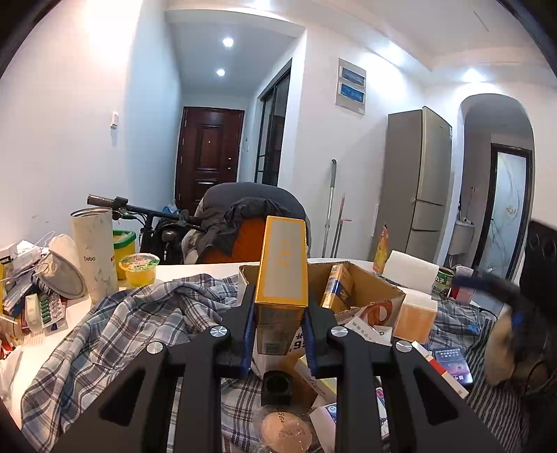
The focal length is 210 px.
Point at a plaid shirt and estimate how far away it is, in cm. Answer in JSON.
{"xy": [171, 312], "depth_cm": 30.4}
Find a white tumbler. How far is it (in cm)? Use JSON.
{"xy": [95, 224], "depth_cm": 24.6}
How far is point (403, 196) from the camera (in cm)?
162.6
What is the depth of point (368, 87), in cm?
154.2
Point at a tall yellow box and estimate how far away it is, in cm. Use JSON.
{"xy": [281, 290], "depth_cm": 9.2}
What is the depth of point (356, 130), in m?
1.638
